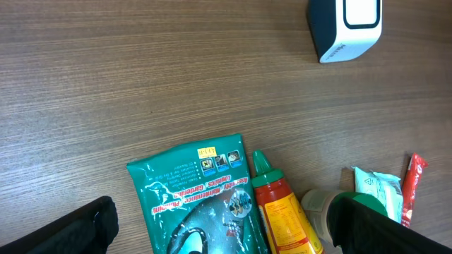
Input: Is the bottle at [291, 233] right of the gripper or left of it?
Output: right
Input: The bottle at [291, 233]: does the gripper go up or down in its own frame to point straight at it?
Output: down
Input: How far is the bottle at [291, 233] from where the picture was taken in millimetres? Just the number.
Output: 254
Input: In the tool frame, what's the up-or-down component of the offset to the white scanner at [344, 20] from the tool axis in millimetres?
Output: up by 67
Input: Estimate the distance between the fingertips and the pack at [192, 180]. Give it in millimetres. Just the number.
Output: 174
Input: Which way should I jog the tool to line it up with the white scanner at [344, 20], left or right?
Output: right
